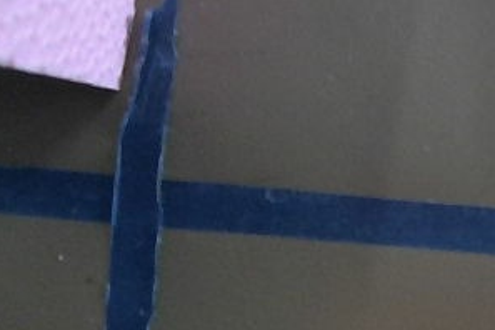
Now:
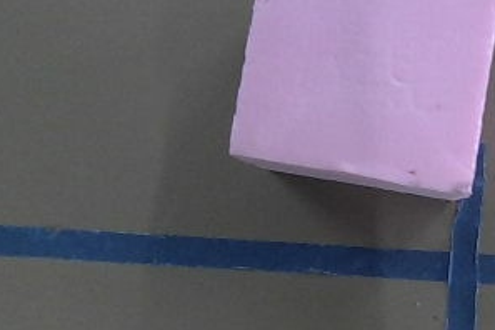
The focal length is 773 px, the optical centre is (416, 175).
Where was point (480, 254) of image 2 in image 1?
[165, 180]
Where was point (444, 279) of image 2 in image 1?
[104, 218]
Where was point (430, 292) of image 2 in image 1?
[81, 239]
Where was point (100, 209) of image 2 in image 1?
out of view
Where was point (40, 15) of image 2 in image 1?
out of view
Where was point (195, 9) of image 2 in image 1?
out of view
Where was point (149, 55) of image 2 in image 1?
out of view
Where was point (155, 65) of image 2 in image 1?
out of view
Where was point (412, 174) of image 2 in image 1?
out of view
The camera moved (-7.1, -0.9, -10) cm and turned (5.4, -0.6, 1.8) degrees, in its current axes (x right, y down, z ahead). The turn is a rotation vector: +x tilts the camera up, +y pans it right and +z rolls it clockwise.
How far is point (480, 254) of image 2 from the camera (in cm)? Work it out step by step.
Same point in image 1: (165, 180)
Lens distortion: small
Corrected for the turn = (165, 180) rotated by (-5.4, 0.6, -1.8) degrees = (174, 261)
Parallax in x = 174 - 480 = -306 px
Pixels from centre = 174 - 416 = -242 px
Depth = (focal length · move right - pixels from centre · move ahead) / parallax = (773 · (-7.1) - (-242) · (-10)) / (-306) = (-5488.3 - 2420) / (-306) = -7908.3 / (-306) = 25.8 cm
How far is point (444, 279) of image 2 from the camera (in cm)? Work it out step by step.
Same point in image 1: (104, 218)
Lens distortion: small
Corrected for the turn = (104, 218) rotated by (-5.4, 0.6, -1.8) degrees = (113, 301)
Parallax in x = 113 - 444 = -331 px
Pixels from centre = 113 - 416 = -303 px
Depth = (focal length · move right - pixels from centre · move ahead) / parallax = (773 · (-7.1) - (-303) · (-10)) / (-331) = (-5488.3 - 3030) / (-331) = -8518.3 / (-331) = 25.7 cm
